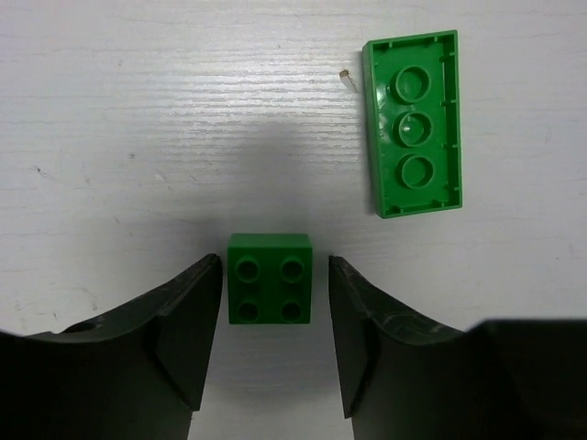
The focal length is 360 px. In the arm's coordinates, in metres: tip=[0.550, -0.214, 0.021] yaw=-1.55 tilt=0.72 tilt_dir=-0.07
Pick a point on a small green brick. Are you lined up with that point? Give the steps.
Small green brick: at (270, 277)
Going straight down, the gripper lands at: (273, 263)
Error right in the image ~ -0.002 m
Error up in the image ~ -0.001 m
Image right, in the arm's axes = (cos(yaw), sin(yaw)) = (cos(-1.55), sin(-1.55)) = (0.021, -1.000)
Image up, in the arm's axes = (-sin(yaw), cos(yaw)) = (1.000, 0.021)
Move = error right * image right + error up * image up = -0.002 * (0.021, -1.000) + (-0.001) * (1.000, 0.021) = (-0.001, 0.002) m
Goal = tip + move = (0.550, -0.214) + (-0.001, 0.002) = (0.549, -0.212) m
Distance to move = sqrt((-0.001)**2 + 0.002**2) = 0.002 m
Lined up (within 0.02 m)? 0.002 < 0.02, so yes
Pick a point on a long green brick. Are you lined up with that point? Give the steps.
Long green brick: at (412, 124)
Going straight down, the gripper lands at: (273, 263)
Error right in the image ~ 0.052 m
Error up in the image ~ 0.056 m
Image right, in the arm's axes = (cos(yaw), sin(yaw)) = (cos(-1.55), sin(-1.55)) = (0.021, -1.000)
Image up, in the arm's axes = (-sin(yaw), cos(yaw)) = (1.000, 0.021)
Move = error right * image right + error up * image up = 0.052 * (0.021, -1.000) + 0.056 * (1.000, 0.021) = (0.057, -0.051) m
Goal = tip + move = (0.550, -0.214) + (0.057, -0.051) = (0.607, -0.265) m
Distance to move = sqrt(0.057**2 + (-0.051)**2) = 0.076 m
Lined up (within 0.02 m)? 0.076 >= 0.02, so no
